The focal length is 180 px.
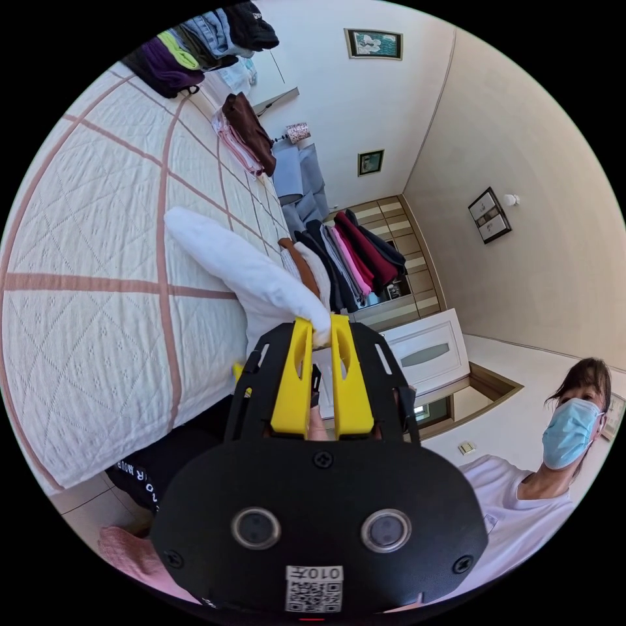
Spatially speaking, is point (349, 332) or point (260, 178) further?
point (260, 178)

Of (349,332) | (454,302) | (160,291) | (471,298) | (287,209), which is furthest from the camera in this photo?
(454,302)

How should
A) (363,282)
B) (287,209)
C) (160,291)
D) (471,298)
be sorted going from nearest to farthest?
1. (160,291)
2. (363,282)
3. (287,209)
4. (471,298)

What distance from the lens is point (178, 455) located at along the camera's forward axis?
0.152m

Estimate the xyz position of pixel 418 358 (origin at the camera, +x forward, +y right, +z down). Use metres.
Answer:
(2.154, 1.360, 0.527)

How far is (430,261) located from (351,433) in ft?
14.863

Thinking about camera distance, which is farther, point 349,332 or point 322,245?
point 322,245

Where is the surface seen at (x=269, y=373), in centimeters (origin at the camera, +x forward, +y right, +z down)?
(8.1, -2.2, 2.5)

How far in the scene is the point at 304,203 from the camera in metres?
2.639

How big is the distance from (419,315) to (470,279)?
1490 mm

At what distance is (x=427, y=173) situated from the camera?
2.281 metres

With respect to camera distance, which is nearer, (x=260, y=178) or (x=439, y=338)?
(x=260, y=178)

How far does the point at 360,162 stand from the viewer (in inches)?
95.19

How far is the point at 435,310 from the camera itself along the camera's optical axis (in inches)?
141.41

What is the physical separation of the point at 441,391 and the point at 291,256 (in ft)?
8.549

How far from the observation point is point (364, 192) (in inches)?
131.20

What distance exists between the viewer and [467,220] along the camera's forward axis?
191.0 cm

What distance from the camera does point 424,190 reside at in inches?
105.00

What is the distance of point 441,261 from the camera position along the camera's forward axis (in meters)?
3.144

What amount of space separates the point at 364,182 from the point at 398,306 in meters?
2.751

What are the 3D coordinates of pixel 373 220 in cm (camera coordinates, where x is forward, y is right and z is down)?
(379.7, 136.0, -232.1)

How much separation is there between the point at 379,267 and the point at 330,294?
0.687ft

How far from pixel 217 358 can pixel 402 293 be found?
4256 mm
